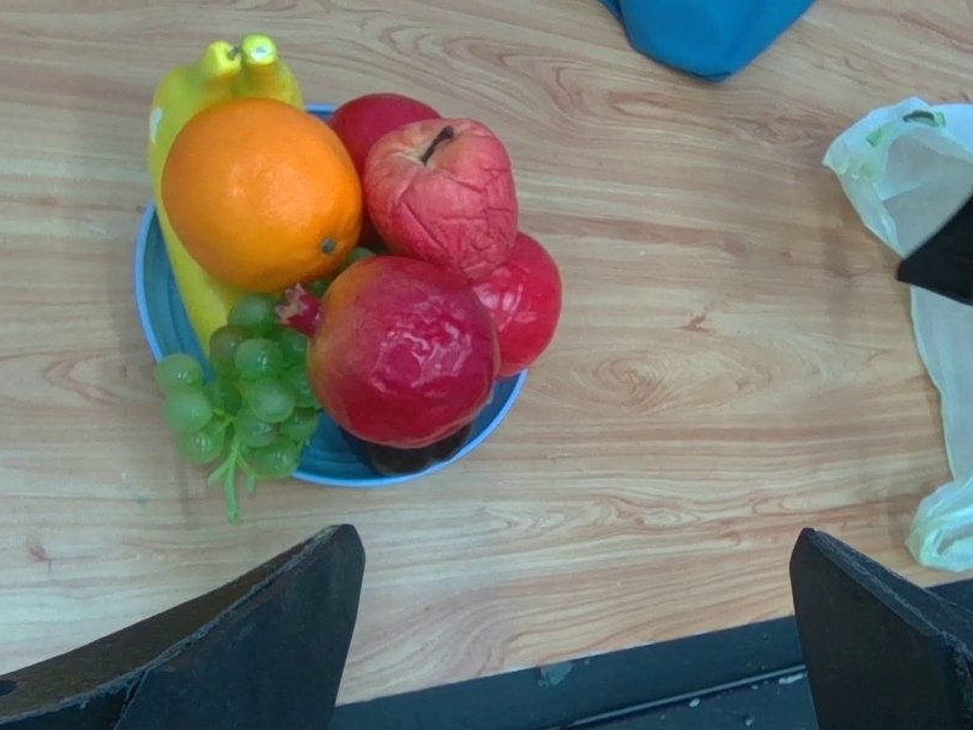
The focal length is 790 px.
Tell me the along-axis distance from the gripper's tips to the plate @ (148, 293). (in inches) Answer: 7.7 inches
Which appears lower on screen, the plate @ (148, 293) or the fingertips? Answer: the fingertips
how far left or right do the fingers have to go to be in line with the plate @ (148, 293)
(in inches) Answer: left 7.7 inches
